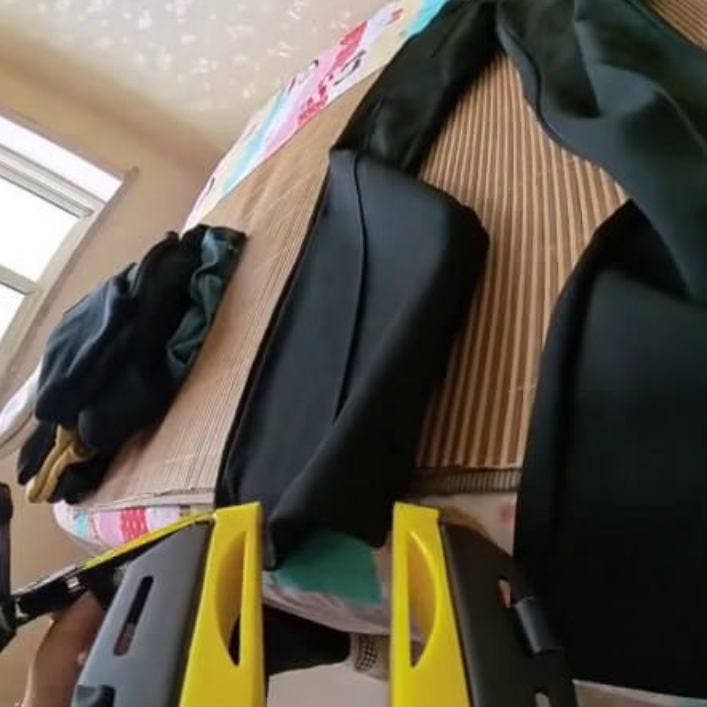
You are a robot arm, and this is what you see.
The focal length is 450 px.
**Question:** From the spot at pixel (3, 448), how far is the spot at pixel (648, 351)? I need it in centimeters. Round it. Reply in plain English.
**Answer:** About 93 cm apart.

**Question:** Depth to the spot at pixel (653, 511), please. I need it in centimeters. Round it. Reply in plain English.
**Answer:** I'd say 12 cm.

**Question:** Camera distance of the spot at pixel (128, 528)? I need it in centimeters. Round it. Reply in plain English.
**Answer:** Maybe 48 cm.

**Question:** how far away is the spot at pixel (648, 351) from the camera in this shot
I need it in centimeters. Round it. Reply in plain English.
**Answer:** Maybe 14 cm.

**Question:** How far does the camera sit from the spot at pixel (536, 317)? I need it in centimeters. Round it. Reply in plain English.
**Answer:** The camera is 22 cm from the spot at pixel (536, 317).

